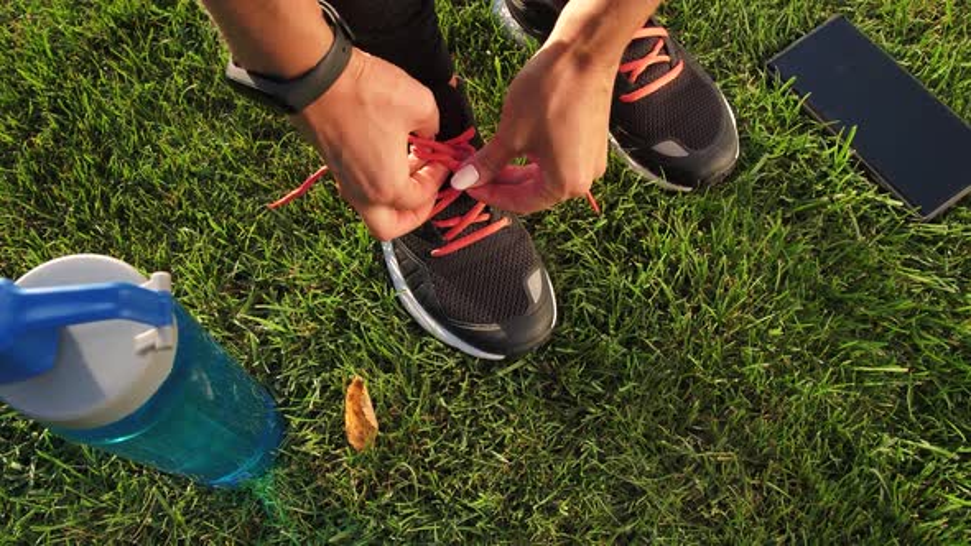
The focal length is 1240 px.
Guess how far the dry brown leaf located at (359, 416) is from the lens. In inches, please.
34.8 in from the camera.
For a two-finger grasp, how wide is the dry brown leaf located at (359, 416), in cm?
2.1 cm wide.
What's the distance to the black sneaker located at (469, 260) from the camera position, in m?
Approximately 0.909 m.
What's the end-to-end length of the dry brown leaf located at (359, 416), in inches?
It's 2.1 in long.
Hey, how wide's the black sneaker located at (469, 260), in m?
Close to 0.105 m.
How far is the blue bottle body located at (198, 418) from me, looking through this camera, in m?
About 0.771 m from the camera.
